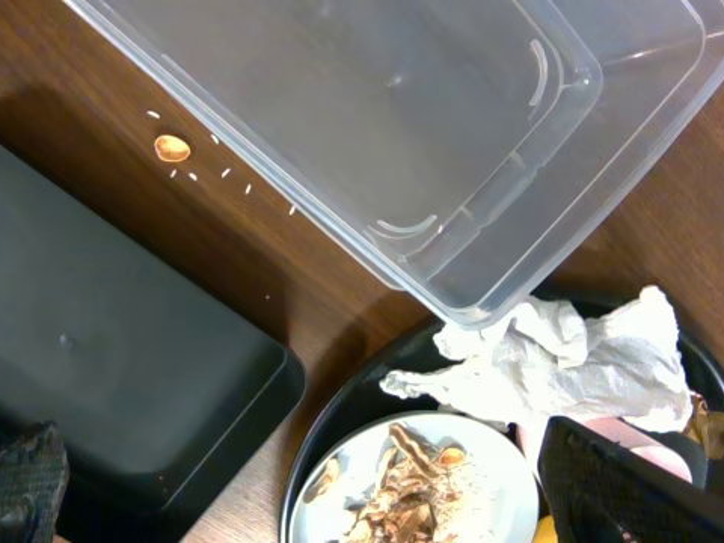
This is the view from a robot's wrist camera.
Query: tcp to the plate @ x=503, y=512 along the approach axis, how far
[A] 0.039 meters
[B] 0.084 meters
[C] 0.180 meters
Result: C
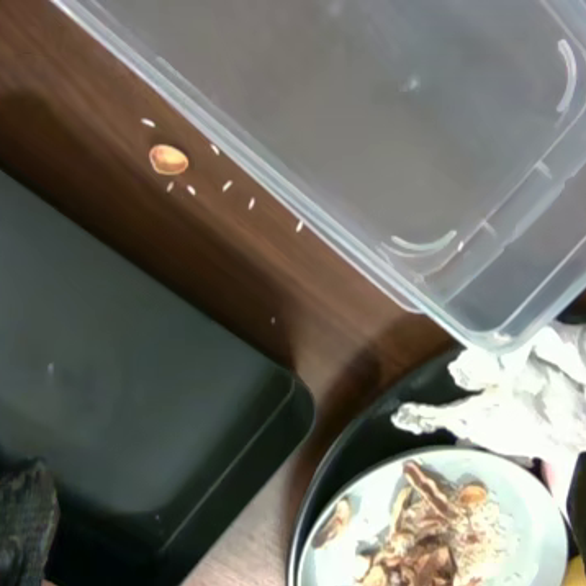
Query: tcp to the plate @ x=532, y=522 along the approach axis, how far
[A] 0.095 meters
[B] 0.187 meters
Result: B
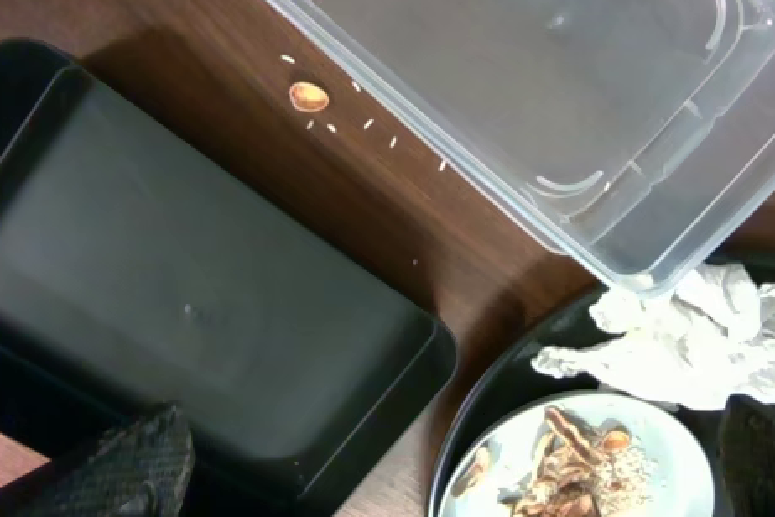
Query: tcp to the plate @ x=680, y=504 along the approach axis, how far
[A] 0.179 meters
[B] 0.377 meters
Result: A
